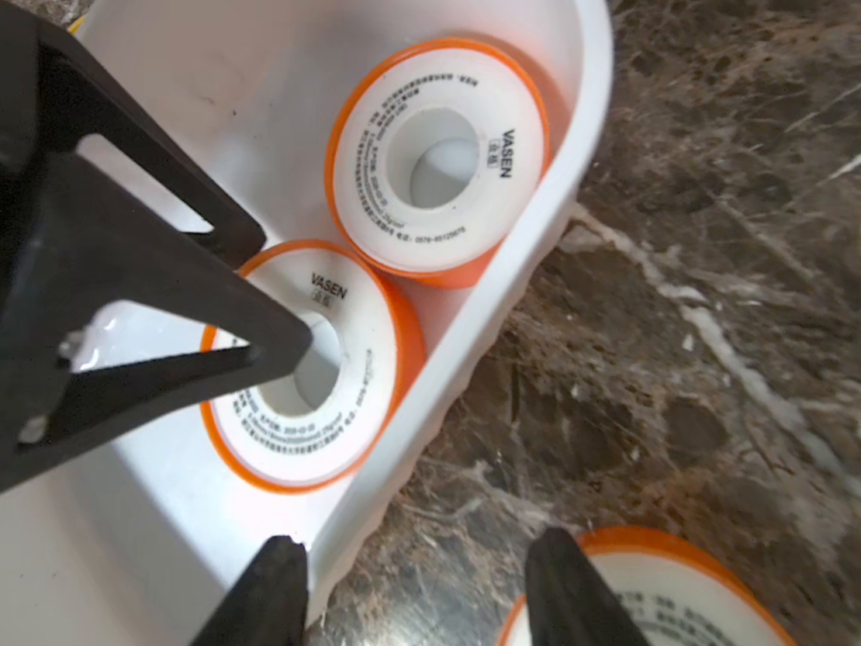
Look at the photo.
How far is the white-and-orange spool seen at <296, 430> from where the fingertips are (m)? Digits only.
0.071
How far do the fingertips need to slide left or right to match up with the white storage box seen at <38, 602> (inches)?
left: 5.0
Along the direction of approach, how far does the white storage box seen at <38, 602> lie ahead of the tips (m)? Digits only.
0.045
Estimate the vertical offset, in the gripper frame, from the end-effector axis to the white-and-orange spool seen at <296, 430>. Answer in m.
down: 0.025
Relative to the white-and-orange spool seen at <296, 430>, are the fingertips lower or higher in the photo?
lower
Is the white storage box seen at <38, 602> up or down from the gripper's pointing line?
down
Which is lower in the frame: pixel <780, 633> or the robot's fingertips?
pixel <780, 633>
